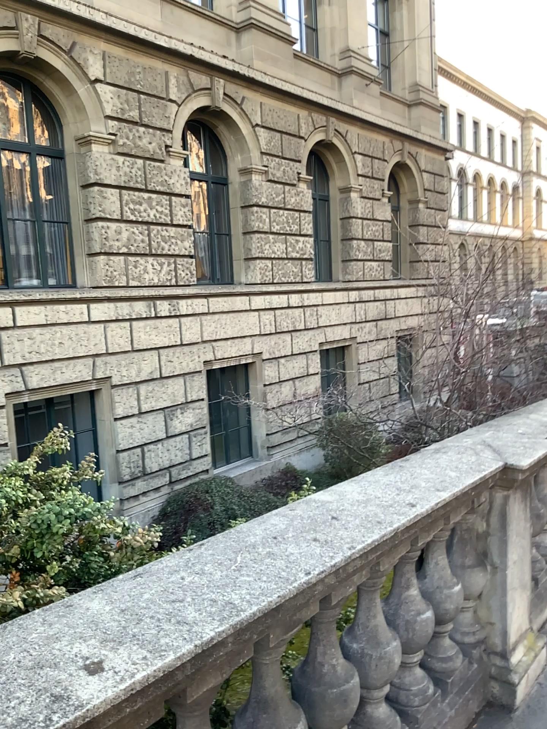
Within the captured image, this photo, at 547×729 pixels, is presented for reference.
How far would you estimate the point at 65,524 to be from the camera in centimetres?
194

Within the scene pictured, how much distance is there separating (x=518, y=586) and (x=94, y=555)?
5.71ft

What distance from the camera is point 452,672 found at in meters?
2.31

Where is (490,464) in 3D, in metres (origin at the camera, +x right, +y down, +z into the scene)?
(0.75, 0.37, 2.09)

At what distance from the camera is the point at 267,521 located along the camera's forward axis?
1614mm

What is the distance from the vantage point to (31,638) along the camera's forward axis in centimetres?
104

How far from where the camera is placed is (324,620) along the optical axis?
1682mm

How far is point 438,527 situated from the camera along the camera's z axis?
2.20m

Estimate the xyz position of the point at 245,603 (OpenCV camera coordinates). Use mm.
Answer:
(-54, 488, 1188)

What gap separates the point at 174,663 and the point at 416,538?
126 centimetres

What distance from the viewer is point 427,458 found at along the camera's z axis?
2.34m

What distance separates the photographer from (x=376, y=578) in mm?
1883

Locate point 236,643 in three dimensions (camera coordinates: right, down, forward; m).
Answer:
(-0.08, 0.63, 1.31)

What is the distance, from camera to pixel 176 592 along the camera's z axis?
3.96ft

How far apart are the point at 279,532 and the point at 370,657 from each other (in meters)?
0.66
